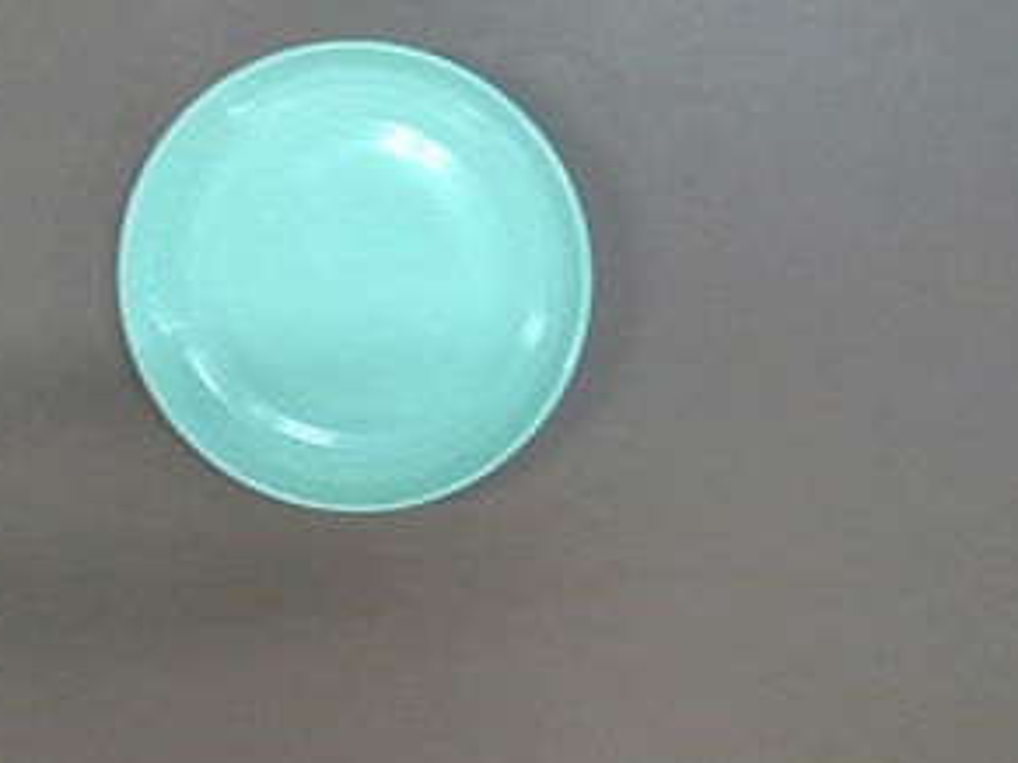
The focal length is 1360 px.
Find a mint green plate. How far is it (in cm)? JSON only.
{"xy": [355, 274], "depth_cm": 59.1}
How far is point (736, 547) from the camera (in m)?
0.610
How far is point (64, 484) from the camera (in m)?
0.610
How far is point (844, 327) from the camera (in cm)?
59.3
